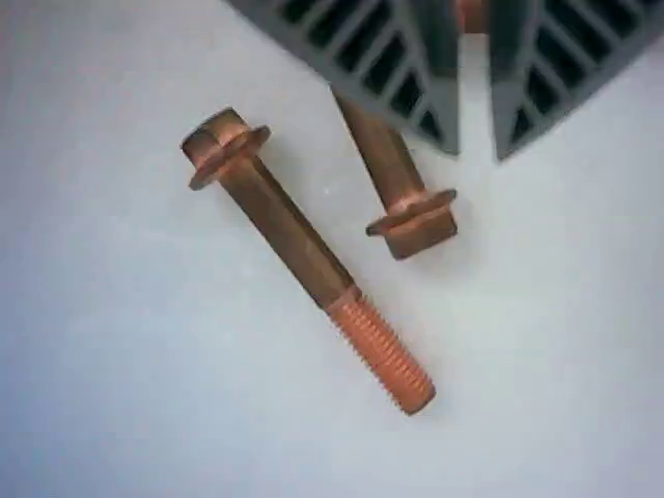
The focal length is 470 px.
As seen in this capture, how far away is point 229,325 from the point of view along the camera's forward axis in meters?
0.227

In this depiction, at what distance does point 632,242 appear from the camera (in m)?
0.244

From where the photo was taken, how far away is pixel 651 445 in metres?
0.230

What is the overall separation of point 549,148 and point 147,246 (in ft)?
0.696

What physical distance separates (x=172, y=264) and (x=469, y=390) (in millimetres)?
157

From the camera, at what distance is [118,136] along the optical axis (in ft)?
0.781

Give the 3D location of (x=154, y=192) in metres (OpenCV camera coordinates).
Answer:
(-0.089, -0.028, 0.235)

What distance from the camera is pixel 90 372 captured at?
219 millimetres

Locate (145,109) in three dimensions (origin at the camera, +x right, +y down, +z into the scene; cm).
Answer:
(-9.5, -7.1, 24.1)

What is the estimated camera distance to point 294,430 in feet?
0.725

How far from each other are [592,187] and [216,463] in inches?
9.14

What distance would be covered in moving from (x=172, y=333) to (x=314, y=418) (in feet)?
0.259

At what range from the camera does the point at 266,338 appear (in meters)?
0.227

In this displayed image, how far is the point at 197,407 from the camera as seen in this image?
21.9 cm

